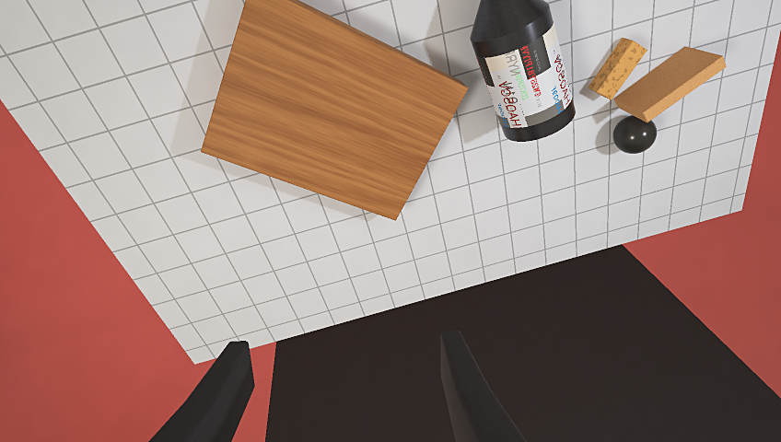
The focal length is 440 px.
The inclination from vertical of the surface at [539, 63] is 83°.
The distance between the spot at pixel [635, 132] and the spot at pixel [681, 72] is 6.4 centimetres.
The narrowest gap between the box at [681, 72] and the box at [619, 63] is 1.4 centimetres.
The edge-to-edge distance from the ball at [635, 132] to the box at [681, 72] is 0.6 centimetres.
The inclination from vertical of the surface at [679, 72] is 0°.
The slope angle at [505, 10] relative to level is 39°.
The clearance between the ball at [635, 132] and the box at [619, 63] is 3.0 centimetres.
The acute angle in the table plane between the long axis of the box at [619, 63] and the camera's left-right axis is 63°.
